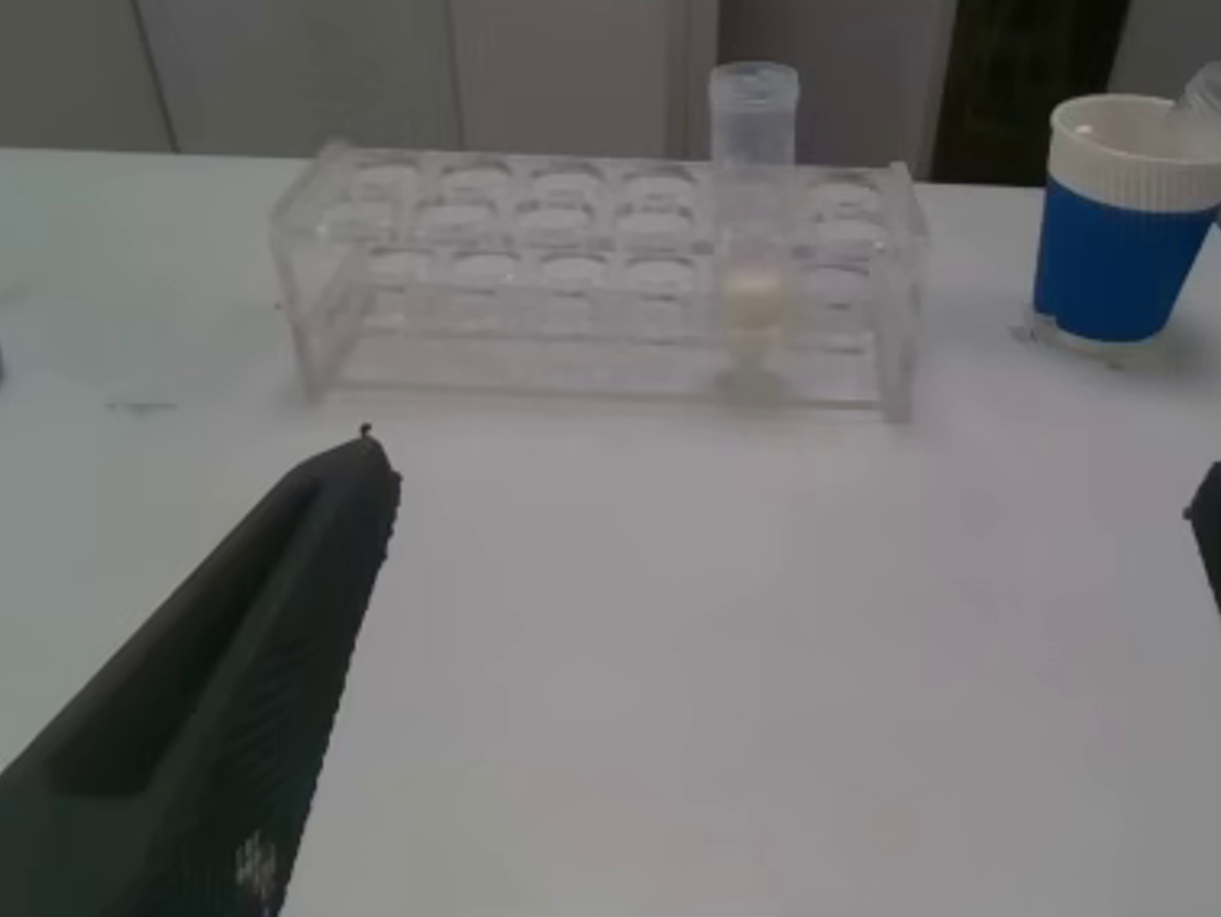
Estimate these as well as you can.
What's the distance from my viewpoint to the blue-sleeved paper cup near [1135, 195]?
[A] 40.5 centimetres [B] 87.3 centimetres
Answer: [A] 40.5 centimetres
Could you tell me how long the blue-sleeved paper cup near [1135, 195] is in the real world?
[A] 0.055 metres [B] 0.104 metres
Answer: [B] 0.104 metres
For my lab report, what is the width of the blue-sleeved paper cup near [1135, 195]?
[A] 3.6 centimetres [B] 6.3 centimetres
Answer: [B] 6.3 centimetres
